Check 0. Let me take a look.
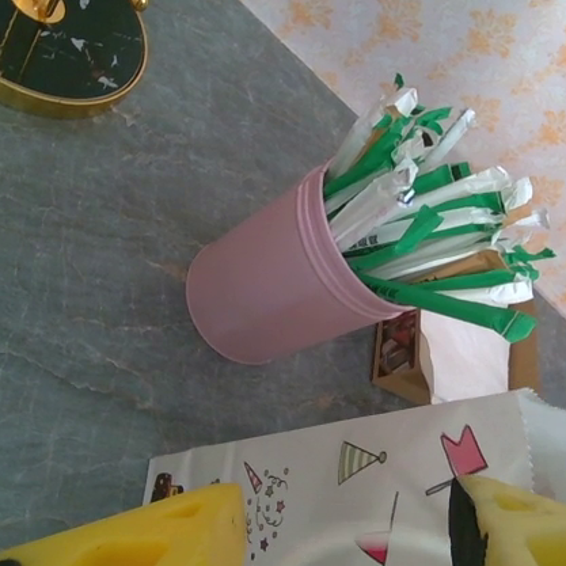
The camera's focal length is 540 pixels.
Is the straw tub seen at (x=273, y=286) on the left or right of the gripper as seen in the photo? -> left
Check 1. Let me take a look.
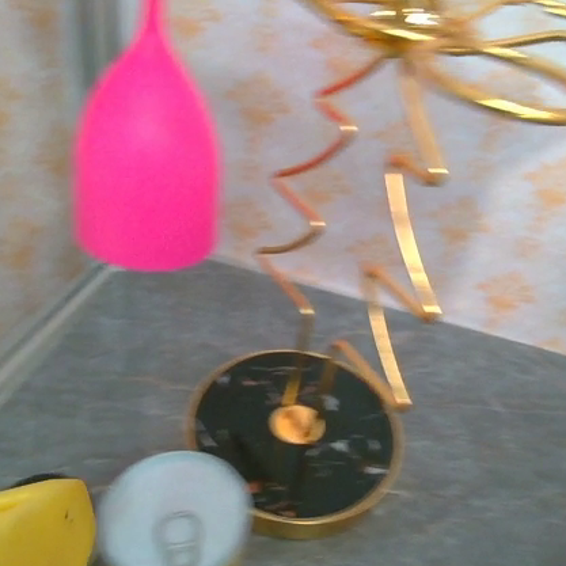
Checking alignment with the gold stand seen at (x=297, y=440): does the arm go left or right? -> left
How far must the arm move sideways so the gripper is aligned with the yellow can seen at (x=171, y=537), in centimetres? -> 8.9 cm left
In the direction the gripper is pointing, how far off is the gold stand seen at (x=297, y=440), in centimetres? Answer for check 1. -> 23.0 cm
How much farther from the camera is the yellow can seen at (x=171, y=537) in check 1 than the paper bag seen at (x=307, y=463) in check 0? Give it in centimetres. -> 4.2 cm
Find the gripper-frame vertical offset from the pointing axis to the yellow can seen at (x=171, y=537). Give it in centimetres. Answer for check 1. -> 15.0 cm down
